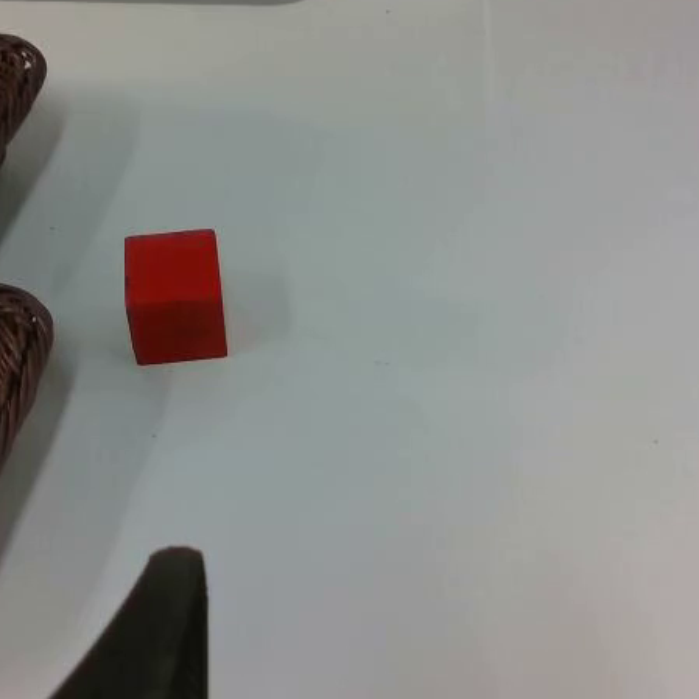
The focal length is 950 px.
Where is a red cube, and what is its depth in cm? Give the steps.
Pixel: (175, 295)
Opposite edges: (167, 231), (179, 362)
Span in pixels = √((179 − 167)² + (362 − 231)²) = 132 px
True span ≈ 6.8 cm
Distance = focal length × true span / span in pixels = 950 × 6.8 / 132 = 48.9 cm
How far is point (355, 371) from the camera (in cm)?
48.8
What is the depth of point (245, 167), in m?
0.60
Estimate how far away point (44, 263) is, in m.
0.55
